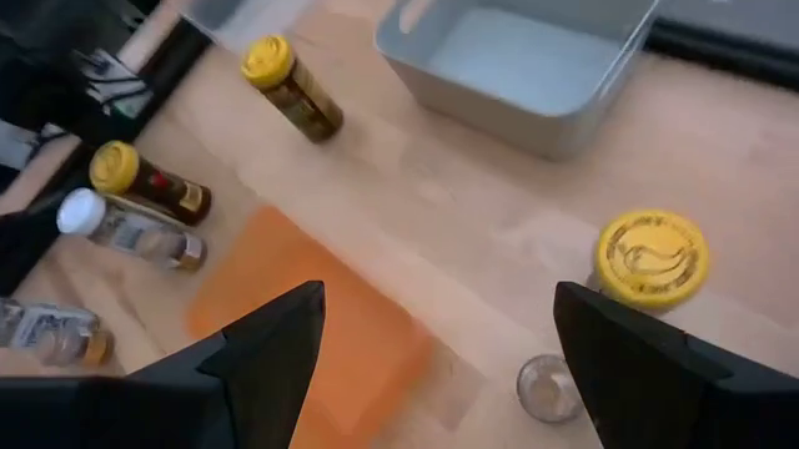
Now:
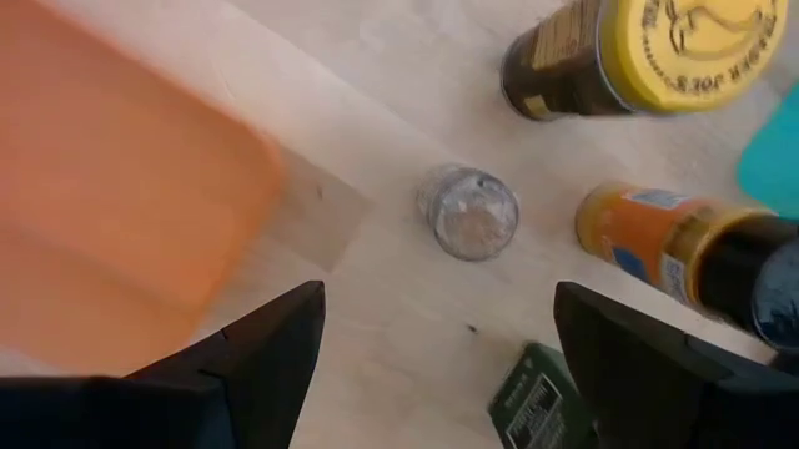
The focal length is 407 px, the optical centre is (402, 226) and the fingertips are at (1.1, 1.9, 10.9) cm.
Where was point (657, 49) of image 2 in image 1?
[619, 270]
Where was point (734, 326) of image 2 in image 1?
out of view
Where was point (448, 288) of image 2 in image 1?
out of view
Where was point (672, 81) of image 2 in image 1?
[635, 287]
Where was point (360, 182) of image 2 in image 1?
[477, 362]
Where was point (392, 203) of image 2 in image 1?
[502, 383]
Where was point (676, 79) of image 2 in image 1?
[637, 286]
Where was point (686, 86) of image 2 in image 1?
[645, 290]
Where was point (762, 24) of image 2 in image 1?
[688, 255]
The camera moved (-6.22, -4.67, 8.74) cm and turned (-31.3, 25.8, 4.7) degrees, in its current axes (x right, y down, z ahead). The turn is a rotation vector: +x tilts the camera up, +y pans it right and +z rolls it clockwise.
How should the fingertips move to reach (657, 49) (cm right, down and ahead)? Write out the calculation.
Same point in image 1: (619, 270)
Lens distortion: small
With the camera's turn undone = (619, 270) rotated by (31.3, -25.8, -4.7) degrees = (418, 30)
Parallax in x = 418 - 657 = -239 px
Pixels from centre = 418 - 402 = 16 px
Depth = (focal length * move right - pixels from centre * move ahead) / parallax = (407 * (-6.22) - 16 * 8.74) / (-239) = (-2531.54 - 139.84) / (-239) = -2671.38 / (-239) = 11.2 cm
Right of the camera ≈ 7.1 cm
Down from the camera ≈ -5.0 cm
From the fingertips = (right, down, depth) - fingertips = (7.1, -5.0, 11.2) - (1.1, 1.9, 10.9) = (6.0, -6.9, 0.3) cm
Would the fingertips close on that exact spot? no
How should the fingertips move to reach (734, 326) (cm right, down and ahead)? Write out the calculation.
Same point in image 1: out of view, so can't triangulate
Depth by eye ≈ 14.5 cm
Right of the camera ≈ 12.0 cm
Down from the camera ≈ 3.6 cm
From the fingertips = (right, down, depth) - fingertips = (12.0, 3.6, 14.5) - (1.1, 1.9, 10.9) = (10.9, 1.7, 3.6) cm
Would the fingertips close on that exact spot? no
